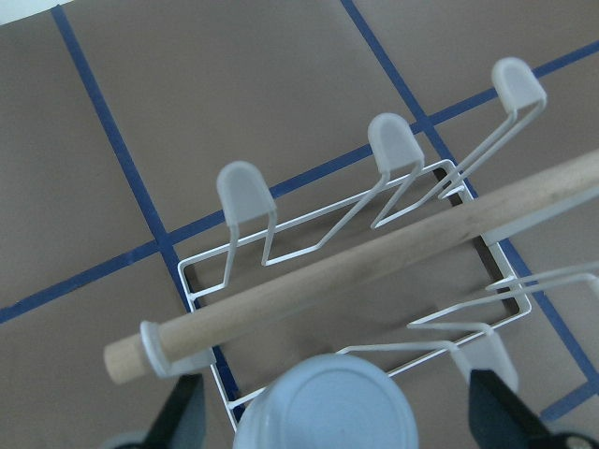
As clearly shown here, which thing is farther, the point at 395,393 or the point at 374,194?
the point at 374,194

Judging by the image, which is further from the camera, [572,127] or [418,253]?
[572,127]

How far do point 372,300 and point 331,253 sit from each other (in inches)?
1.84

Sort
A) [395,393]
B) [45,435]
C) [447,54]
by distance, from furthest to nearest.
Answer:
[447,54] > [45,435] > [395,393]

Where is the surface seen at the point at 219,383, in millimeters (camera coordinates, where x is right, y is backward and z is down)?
(-56, -299, 109)

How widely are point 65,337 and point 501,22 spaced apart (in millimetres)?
457

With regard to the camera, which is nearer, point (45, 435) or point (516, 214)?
point (516, 214)

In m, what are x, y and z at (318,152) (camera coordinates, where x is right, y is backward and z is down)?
(0.014, -0.358, -0.060)

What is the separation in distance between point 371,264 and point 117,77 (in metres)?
0.310

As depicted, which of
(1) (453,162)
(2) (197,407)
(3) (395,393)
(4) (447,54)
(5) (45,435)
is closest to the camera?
(2) (197,407)

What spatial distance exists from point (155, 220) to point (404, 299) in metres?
0.198

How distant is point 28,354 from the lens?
30.0cm

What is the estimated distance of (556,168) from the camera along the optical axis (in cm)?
16.9

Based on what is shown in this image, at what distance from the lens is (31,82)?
359 mm

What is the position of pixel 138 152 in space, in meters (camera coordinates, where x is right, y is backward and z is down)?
(-0.130, -0.347, -0.058)

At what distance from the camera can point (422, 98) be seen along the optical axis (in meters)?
0.379

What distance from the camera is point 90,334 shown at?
12.07 inches

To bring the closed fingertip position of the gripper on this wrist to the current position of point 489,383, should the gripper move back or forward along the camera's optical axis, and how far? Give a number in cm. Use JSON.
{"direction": "back", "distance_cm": 2.8}

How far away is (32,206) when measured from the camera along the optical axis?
330 mm

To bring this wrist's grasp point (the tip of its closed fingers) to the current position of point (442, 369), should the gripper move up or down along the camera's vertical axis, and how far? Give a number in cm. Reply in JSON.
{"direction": "down", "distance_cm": 4.8}

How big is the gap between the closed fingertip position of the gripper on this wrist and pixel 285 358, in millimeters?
156

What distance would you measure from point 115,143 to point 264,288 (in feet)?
0.841

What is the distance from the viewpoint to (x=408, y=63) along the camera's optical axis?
1.275 ft

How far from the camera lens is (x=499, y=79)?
0.197m

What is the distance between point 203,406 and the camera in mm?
147

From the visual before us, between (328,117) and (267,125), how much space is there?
5.3cm

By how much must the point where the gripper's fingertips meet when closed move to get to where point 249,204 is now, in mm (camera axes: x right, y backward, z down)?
(-33, -15, -66)
